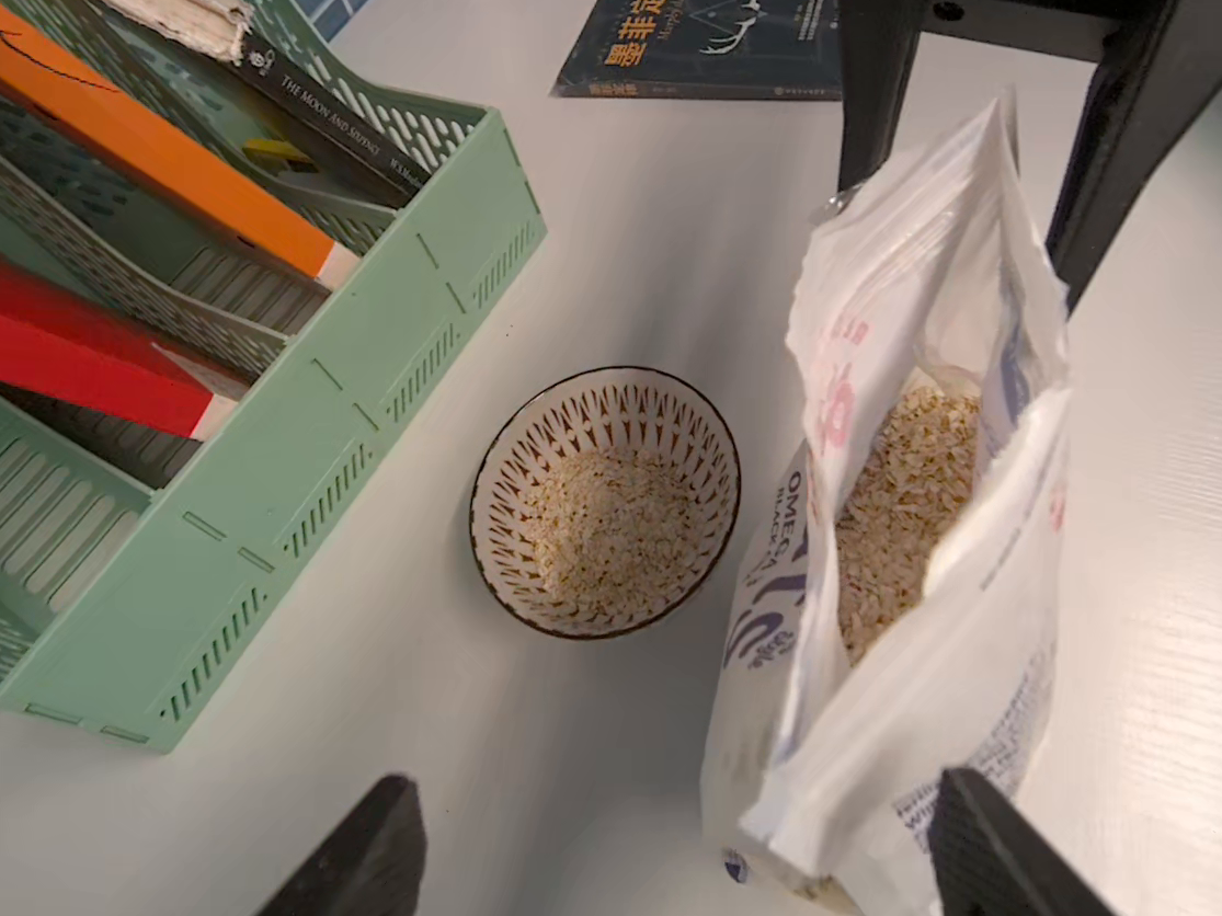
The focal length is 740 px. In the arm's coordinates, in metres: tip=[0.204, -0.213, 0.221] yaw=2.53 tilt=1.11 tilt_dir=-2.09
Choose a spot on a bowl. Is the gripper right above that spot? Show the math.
Bowl: pixel (534, 447)
Spot straight below the gripper: (789, 887)
Offset right in the image ≈ -0.097 m
Offset up in the image ≈ 0.152 m
Image right, in the arm's axes = (cos(yaw), sin(yaw)) = (cos(2.53), sin(2.53)) = (-0.819, 0.574)
Image up, in the arm's axes = (-sin(yaw), cos(yaw)) = (-0.574, -0.819)
Move = offset right · image right + offset up · image up = -0.097 · (-0.819, 0.574) + 0.152 · (-0.574, -0.819) = (-0.008, -0.180) m
New position = tip + move = (0.204, -0.213) + (-0.008, -0.180) = (0.196, -0.393) m
Length of the move = √((-0.008)² + (-0.180)²) = 0.180 m
Lined up (within 0.02 m)? 0.180 ≥ 0.02, so no
